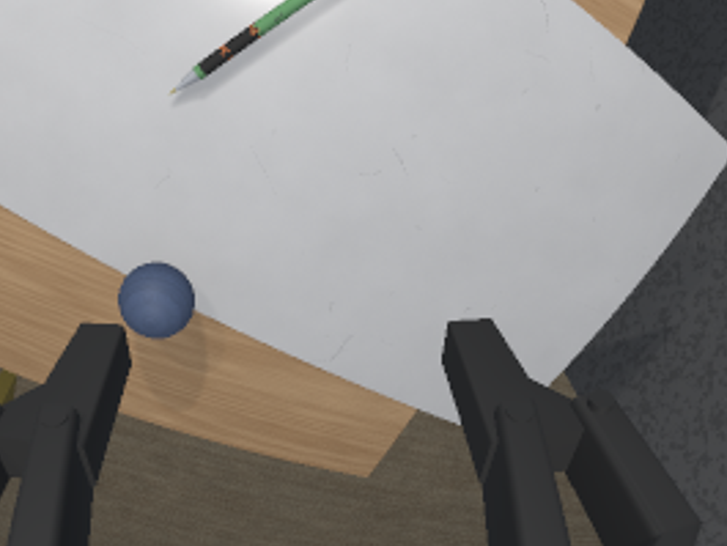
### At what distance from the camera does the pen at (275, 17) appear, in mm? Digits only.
263

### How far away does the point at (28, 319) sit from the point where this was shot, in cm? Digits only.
34.7

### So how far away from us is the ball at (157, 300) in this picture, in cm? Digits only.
30.2

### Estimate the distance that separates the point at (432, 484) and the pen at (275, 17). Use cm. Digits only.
167.1

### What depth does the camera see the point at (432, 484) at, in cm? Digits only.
173.6

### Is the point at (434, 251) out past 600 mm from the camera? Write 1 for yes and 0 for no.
0

